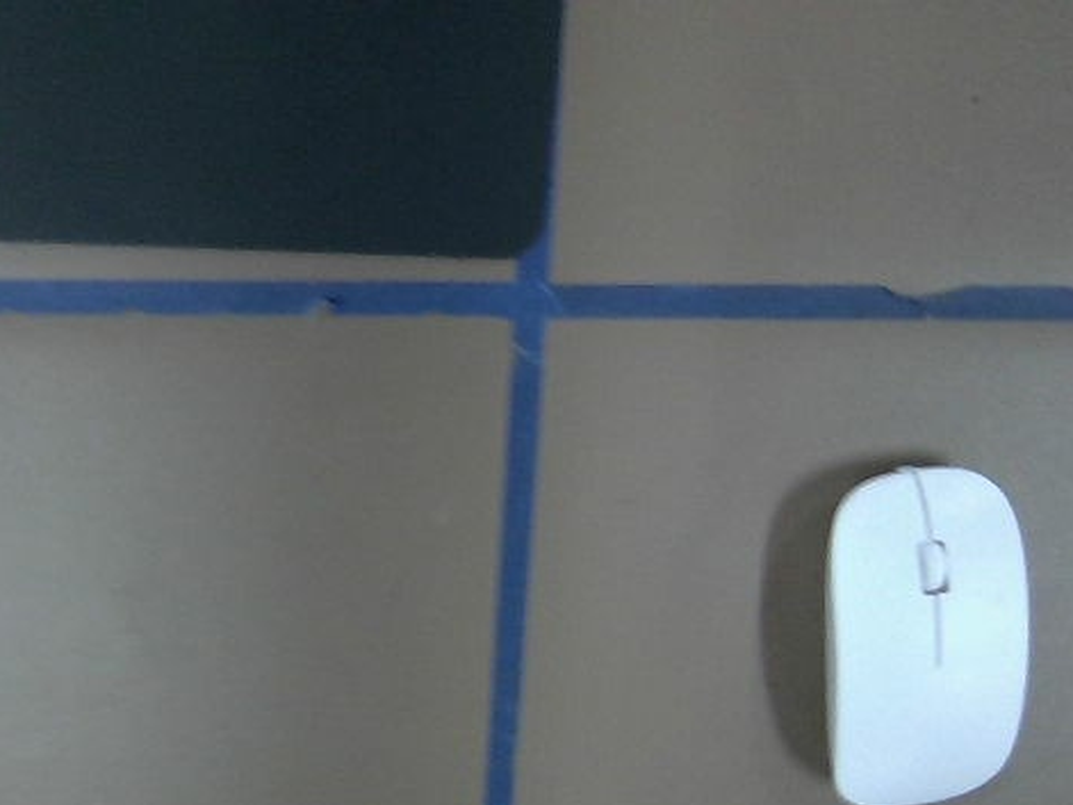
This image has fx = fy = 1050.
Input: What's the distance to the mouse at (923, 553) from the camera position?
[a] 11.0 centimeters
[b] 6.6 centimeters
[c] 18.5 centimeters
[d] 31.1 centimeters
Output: d
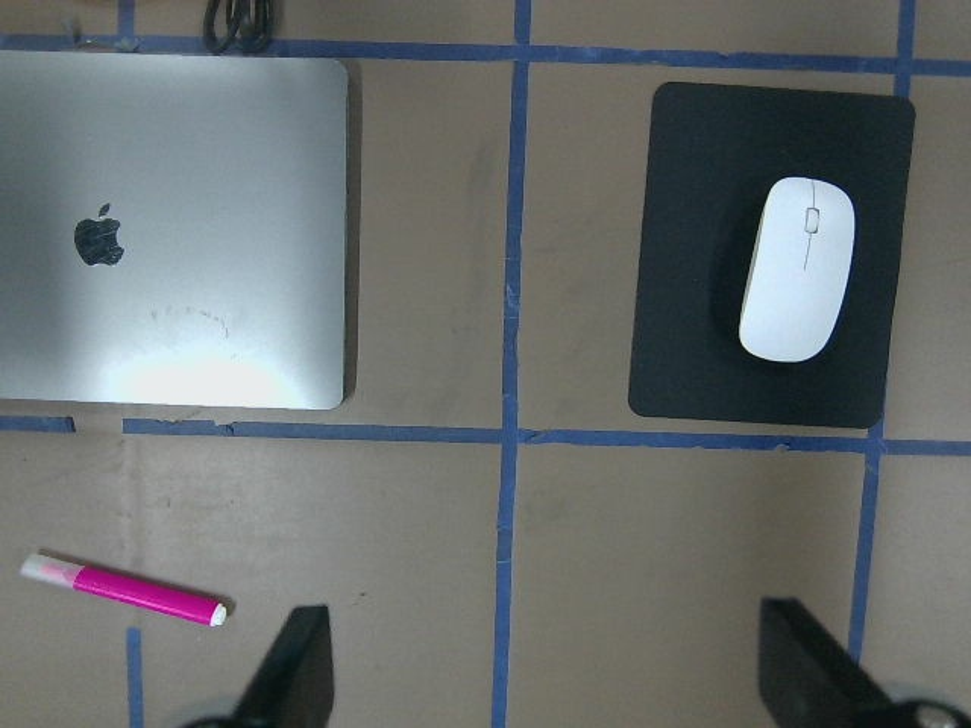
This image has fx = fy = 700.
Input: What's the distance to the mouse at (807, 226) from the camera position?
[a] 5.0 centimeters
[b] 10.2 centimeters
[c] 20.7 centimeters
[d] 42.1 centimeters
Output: d
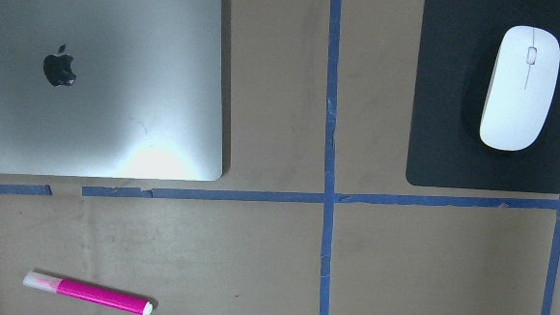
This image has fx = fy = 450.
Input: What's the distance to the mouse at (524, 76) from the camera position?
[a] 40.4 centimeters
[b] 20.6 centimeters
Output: a
